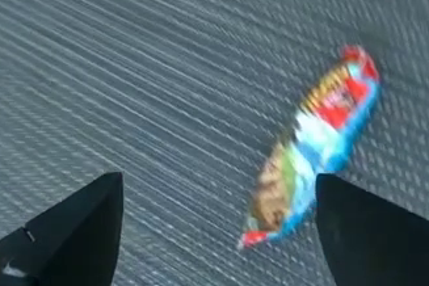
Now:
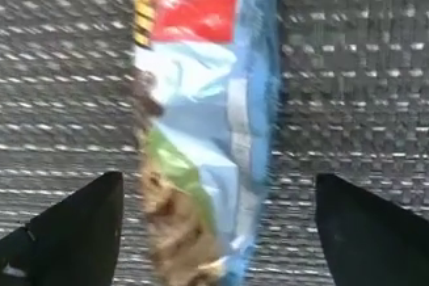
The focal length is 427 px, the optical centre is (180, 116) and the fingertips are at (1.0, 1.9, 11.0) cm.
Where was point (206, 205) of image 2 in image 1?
[292, 188]
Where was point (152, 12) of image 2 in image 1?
[317, 108]
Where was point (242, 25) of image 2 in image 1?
[346, 127]
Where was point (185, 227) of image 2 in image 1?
[277, 194]
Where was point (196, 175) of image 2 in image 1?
[294, 175]
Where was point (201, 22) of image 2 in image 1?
[332, 117]
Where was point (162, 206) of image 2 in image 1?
[269, 182]
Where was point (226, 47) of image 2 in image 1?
[336, 131]
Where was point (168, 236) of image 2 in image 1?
[264, 196]
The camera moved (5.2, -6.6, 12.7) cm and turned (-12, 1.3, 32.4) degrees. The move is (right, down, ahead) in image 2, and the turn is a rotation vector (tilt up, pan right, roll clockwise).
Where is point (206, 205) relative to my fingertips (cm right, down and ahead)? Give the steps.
In image 1: (292, 188)
Lens distortion: small
With the camera's turn undone = (292, 188) rotated by (12, -1.3, -32.4) degrees = (279, 34)
Disparity in y = 34 − 205 = -171 px
Pixels from centre = 34 − 116 = -82 px
Depth = (focal length × move down − pixels from centre × move ahead) ÷ disparity = (427 × (-6.6) − (-82) × 12.7) ÷ (-171) = (-2818.2 − (-1041.4)) ÷ (-171) = -1776.8 ÷ (-171) = 10.4 cm
Right of the camera = (x − centre x) × depth ÷ focal length = (206 − 180) × 10.4 ÷ 427 = 0.6 cm
Down from the camera = (y − centre y) × depth ÷ focal length = (205 − 116) × 10.4 ÷ 427 = 2.2 cm
From the fingertips = (right, down, depth) − fingertips = (0.6, 2.2, 10.4) − (1.0, 1.9, 11.0) = (-0.4, 0.3, -0.6) cm
Would the fingertips close on that exact spot? yes
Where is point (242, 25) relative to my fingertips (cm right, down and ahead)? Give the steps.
In image 1: (346, 127)
Lens distortion: small
With the camera's turn undone = (346, 127) rotated by (12, -1.3, -32.4) degrees = (296, -50)
Disparity in y = -50 − 25 = -75 px
Pixels from centre = -50 − 116 = -166 px
Depth = (focal length × move down − pixels from centre × move ahead) ÷ disparity = (427 × (-6.6) − (-166) × 12.7) ÷ (-75) = (-2818.2 − (-2108.2)) ÷ (-75) = -710 ÷ (-75) = 9.5 cm
Right of the camera = (x − centre x) × depth ÷ focal length = (242 − 180) × 9.5 ÷ 427 = 1.4 cm
Down from the camera = (y − centre y) × depth ÷ focal length = (25 − 116) × 9.5 ÷ 427 = -2.0 cm
From the fingertips = (right, down, depth) − fingertips = (1.4, -2.0, 9.5) − (1.0, 1.9, 11.0) = (0.4, -3.9, -1.5) cm
Would the fingertips close on that exact spot? no
